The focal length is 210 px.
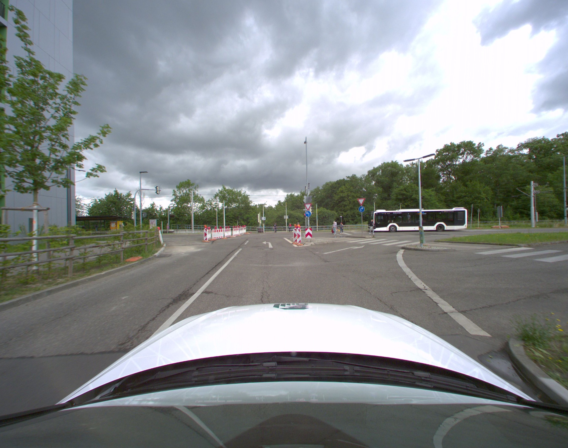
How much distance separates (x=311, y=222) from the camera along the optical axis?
51.9 metres

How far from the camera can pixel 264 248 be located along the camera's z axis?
13717 millimetres

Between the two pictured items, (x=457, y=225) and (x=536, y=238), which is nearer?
(x=536, y=238)

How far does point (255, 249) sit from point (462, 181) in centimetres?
8750

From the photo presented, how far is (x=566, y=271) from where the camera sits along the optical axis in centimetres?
681

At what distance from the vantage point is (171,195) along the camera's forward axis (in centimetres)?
5645

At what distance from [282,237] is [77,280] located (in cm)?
1877

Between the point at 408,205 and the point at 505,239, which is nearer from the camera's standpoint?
the point at 505,239

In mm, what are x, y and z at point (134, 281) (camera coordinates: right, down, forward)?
(-4200, 1584, 5806)

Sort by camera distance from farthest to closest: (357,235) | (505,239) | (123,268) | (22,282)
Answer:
(357,235), (505,239), (123,268), (22,282)

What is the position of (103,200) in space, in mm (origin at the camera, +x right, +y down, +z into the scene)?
(-45708, -5497, 52586)

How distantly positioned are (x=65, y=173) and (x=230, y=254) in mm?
6654

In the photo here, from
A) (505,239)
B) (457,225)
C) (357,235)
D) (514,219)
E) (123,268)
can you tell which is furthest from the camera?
(514,219)

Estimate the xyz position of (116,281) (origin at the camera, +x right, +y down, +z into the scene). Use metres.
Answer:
(-4.65, 1.57, 5.76)

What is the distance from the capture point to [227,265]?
26.5 ft

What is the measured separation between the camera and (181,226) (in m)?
50.7

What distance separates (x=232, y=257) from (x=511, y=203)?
7345cm

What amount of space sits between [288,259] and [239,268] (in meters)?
2.55

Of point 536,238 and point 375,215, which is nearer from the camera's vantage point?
point 536,238

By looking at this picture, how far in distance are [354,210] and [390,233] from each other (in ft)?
146

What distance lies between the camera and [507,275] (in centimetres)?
633

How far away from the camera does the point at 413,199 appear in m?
52.1

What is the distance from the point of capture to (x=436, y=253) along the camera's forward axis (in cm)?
1061
